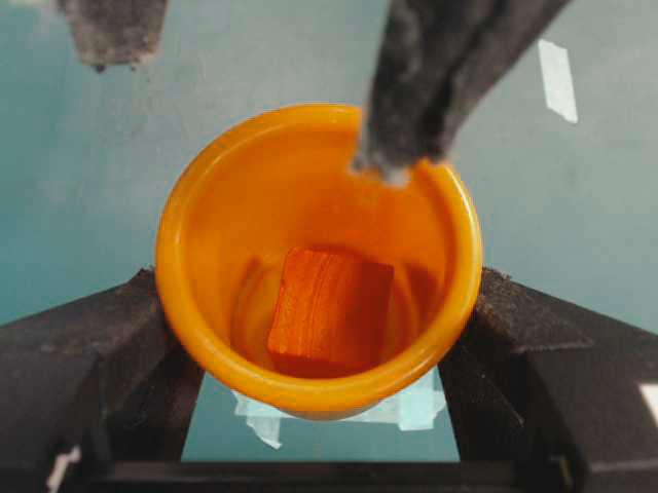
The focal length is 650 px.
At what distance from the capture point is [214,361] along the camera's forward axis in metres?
0.10

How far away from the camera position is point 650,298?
0.24 meters

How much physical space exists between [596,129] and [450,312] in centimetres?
19.2

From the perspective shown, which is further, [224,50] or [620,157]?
[224,50]

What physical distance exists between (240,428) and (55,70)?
0.18 meters

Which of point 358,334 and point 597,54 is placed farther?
point 597,54

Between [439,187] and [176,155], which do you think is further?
[176,155]

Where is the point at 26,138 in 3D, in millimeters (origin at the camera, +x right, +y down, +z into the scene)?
(-125, -45, 281)

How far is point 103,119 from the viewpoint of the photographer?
0.28 metres

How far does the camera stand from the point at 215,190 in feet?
0.41

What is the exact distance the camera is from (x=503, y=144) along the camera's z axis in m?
0.27

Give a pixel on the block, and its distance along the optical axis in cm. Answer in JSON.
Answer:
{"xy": [331, 311], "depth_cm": 13.4}

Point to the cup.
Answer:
[320,258]

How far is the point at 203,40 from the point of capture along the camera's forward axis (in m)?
0.30

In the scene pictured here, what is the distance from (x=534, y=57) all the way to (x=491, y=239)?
90 mm

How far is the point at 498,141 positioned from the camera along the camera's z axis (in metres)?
0.27

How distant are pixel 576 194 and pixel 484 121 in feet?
0.15

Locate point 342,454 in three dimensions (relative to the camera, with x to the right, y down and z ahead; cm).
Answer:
(0.9, 7.3, 22.3)

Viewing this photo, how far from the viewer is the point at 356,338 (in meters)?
0.13
